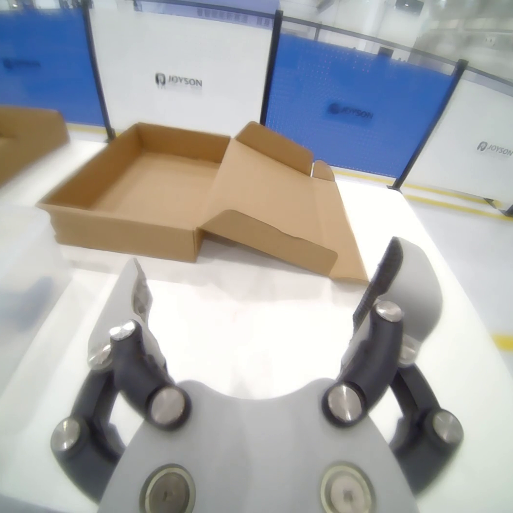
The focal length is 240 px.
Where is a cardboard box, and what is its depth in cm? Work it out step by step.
Pixel: (158, 187)
Edge pixels: (75, 175), (342, 206)
Span in pixels = sqrt((342 - 75)^2 + (206 - 175)^2) = 269 px
Physical span: about 48.9 cm
Distance from the camera = focal length * physical span / span in pixels = 240 * 48.9 / 269 = 43.6 cm
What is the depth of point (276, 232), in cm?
29.8
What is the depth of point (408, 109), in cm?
198.1
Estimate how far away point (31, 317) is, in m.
0.235
